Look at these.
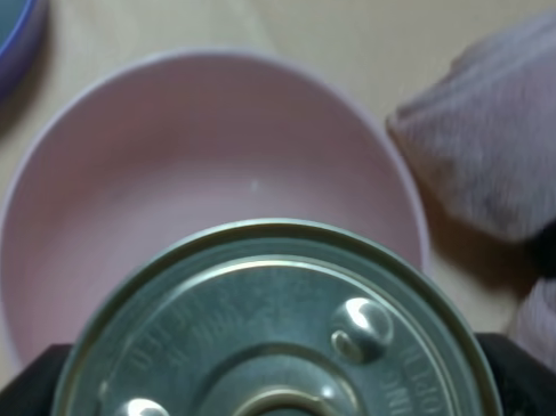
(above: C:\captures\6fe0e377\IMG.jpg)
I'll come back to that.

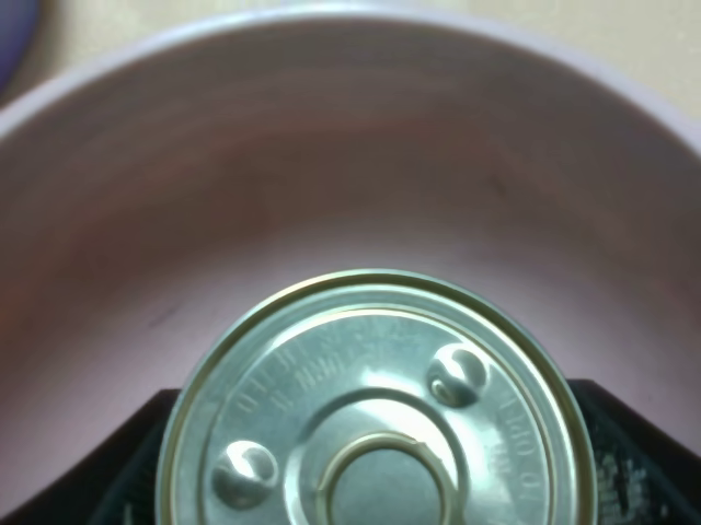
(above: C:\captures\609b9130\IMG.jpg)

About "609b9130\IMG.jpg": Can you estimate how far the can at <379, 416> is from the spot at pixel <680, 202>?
about 5.7 cm
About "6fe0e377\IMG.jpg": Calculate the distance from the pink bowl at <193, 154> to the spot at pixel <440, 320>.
about 20.8 cm
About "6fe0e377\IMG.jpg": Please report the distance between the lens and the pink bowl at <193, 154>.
about 29.5 cm
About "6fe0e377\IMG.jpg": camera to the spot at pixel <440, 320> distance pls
about 10.0 cm
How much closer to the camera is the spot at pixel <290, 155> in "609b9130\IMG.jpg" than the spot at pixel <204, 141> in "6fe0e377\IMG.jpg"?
16.3 cm
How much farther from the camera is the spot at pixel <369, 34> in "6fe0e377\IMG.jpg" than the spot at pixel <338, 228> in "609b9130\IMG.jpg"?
19.6 cm
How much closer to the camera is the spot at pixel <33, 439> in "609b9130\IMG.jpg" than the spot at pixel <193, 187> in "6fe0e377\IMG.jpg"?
17.7 cm
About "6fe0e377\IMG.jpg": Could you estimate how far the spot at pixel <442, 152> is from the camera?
about 28.5 cm
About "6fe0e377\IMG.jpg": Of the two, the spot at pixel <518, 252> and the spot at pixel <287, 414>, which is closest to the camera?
the spot at pixel <287, 414>
